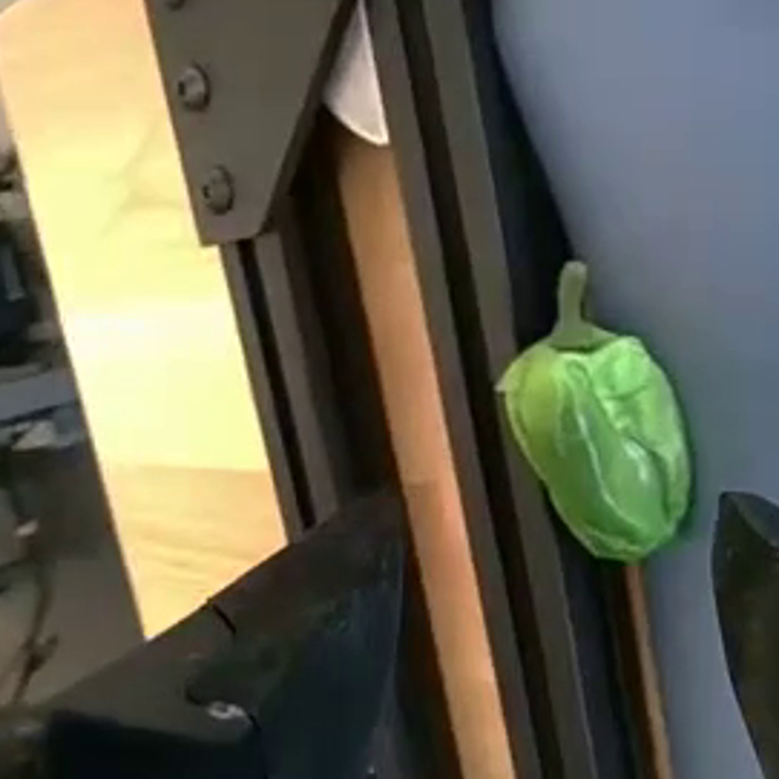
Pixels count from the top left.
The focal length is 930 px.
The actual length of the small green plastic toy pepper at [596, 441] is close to 37 mm.
